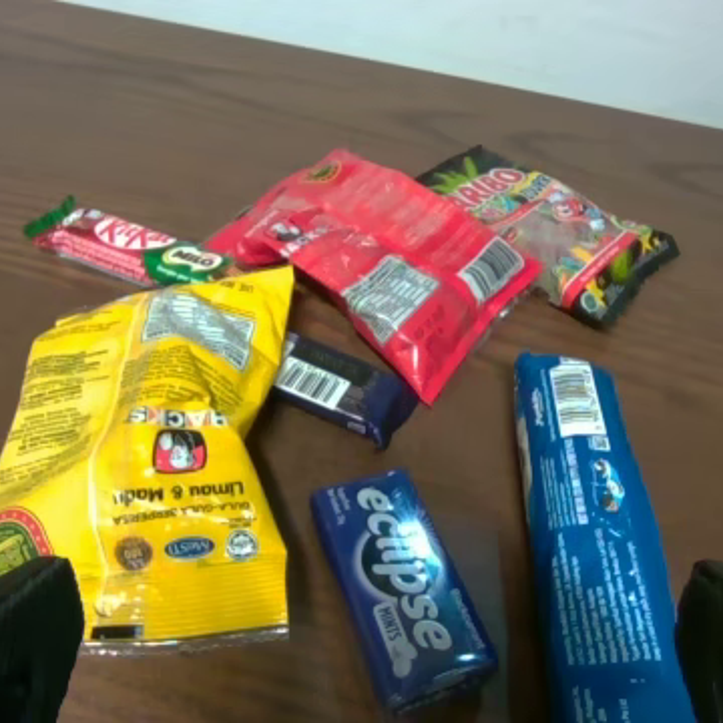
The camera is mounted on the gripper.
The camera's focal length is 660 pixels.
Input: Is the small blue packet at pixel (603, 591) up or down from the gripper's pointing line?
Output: Down.
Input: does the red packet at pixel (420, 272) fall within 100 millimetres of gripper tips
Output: No.
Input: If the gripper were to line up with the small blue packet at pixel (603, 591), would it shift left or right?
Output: Right.
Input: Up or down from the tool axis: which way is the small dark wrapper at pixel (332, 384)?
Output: Down.
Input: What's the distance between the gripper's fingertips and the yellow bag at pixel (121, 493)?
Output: 133 millimetres.
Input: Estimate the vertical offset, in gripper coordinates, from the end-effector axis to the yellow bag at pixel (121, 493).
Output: 53 millimetres down.
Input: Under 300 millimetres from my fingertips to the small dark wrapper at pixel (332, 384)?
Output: Yes.
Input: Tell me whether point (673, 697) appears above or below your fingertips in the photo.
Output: Below.
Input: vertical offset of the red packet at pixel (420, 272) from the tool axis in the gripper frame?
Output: 27 millimetres down.
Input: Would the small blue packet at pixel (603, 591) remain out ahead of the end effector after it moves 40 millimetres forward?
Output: Yes.
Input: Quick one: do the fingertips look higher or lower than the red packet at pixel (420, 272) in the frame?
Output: Lower.
